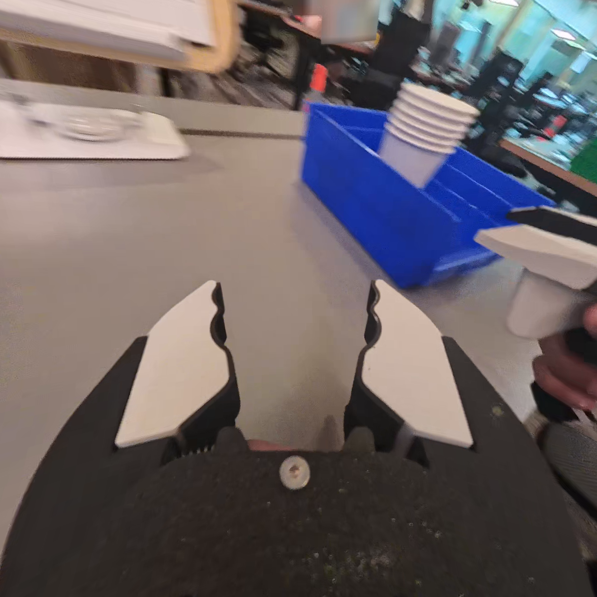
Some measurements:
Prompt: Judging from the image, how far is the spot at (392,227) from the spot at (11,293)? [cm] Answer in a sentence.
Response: The distance of the spot at (392,227) from the spot at (11,293) is about 34.1 centimeters.

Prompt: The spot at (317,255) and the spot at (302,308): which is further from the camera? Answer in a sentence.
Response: Of the spot at (317,255) and the spot at (302,308), the one with the larger depth is the spot at (317,255).

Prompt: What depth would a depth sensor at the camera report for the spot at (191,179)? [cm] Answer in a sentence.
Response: The scene depth at the spot at (191,179) is 34.5 centimeters.

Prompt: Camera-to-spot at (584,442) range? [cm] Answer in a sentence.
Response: Seen from the camera, the spot at (584,442) lies at a depth of 26.7 centimeters.

